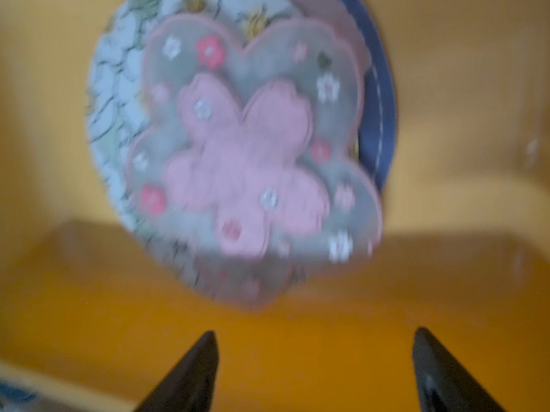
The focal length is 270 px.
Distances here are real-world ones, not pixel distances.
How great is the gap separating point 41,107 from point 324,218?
8.57 inches

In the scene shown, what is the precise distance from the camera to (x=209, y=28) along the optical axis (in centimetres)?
14.3

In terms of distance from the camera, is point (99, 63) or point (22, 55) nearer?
point (99, 63)

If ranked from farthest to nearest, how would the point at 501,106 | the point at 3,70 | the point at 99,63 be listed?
1. the point at 3,70
2. the point at 99,63
3. the point at 501,106

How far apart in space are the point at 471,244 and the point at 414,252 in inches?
1.08

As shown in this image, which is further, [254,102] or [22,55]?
[22,55]

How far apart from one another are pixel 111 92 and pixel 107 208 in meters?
0.08

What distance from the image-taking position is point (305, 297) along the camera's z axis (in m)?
0.17

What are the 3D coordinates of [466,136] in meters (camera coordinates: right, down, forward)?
(0.089, -0.030, 0.115)

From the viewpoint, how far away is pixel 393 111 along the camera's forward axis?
0.405 ft

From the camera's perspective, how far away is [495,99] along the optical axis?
0.11 metres

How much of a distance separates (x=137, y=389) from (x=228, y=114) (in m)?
0.14

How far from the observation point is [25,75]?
0.687 ft

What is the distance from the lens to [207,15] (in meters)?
0.14

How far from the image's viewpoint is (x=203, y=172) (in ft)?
0.56

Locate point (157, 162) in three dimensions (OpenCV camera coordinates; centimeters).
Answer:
(-7.3, -2.7, 18.2)

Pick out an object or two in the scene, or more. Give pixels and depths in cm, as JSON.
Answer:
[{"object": "blossom coaster", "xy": [252, 159], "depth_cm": 15.5}, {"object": "floral disc", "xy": [113, 95], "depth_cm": 18.1}]

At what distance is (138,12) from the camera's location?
159 millimetres
